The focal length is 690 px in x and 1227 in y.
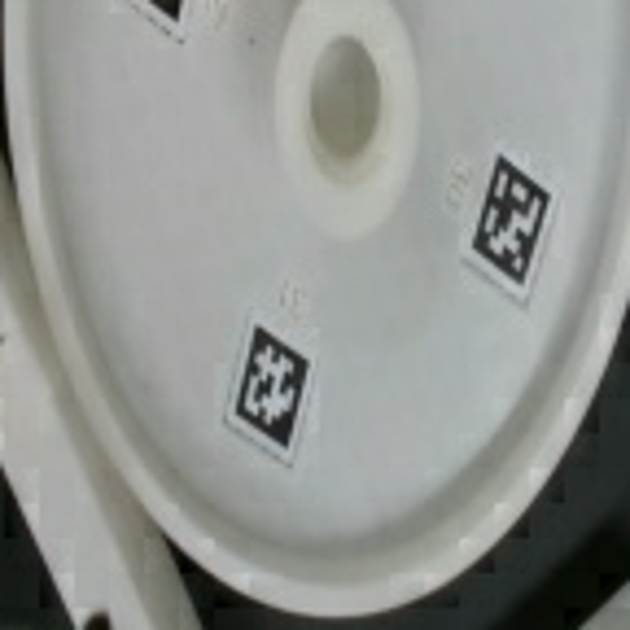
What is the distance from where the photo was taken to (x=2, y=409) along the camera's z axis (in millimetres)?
215

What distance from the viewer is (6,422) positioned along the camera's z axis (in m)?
0.216

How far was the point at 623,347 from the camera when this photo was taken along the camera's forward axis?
9.62 inches

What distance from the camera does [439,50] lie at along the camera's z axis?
0.737 feet

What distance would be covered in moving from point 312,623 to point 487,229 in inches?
4.11

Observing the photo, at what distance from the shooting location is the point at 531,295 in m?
0.238

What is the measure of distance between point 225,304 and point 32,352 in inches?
2.33

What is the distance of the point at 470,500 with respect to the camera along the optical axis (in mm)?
250

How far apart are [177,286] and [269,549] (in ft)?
0.204

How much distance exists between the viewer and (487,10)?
22.3cm

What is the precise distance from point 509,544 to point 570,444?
0.031m

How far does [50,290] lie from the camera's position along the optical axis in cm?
22.2

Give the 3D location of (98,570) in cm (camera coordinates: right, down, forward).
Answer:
(-6.8, 4.6, 22.5)

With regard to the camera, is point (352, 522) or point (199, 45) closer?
point (199, 45)

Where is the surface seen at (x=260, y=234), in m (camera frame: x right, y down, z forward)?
(-0.018, -0.015, 0.234)

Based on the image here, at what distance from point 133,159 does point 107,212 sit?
0.50 inches

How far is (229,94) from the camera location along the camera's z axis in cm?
22.6

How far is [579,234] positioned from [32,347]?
0.587 ft

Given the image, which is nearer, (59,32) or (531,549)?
(59,32)

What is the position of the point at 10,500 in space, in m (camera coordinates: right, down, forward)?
(-0.106, 0.037, 0.250)
